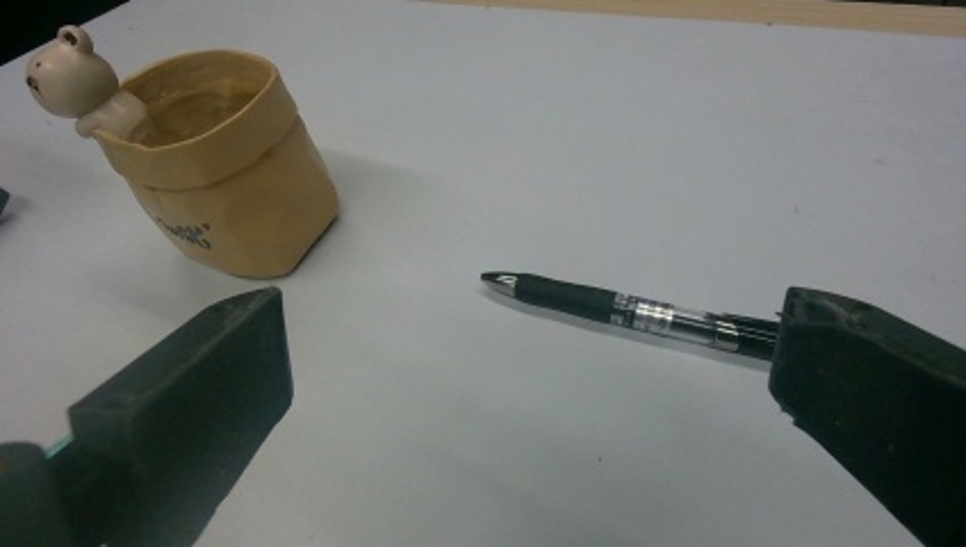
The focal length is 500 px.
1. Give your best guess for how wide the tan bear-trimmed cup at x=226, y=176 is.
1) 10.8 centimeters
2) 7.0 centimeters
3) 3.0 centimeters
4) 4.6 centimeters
2
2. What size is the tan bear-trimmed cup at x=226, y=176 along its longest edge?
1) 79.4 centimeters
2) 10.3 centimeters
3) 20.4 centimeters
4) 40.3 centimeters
2
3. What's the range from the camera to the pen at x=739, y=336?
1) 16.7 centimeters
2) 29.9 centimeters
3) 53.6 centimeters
1
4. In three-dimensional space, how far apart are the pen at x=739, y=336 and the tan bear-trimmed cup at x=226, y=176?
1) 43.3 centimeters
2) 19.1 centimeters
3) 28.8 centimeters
2
